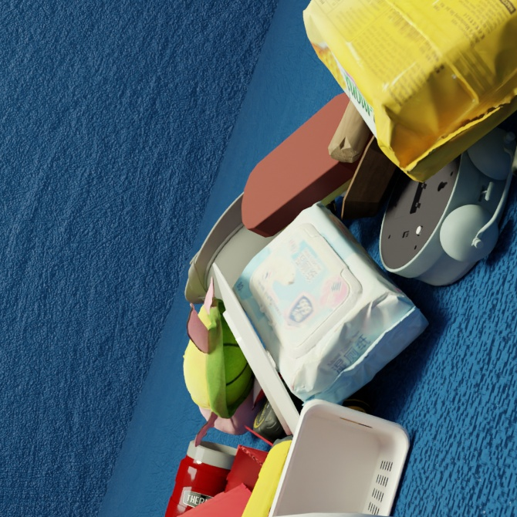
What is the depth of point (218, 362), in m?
0.785
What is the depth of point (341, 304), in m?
0.549
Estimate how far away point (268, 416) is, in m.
0.752
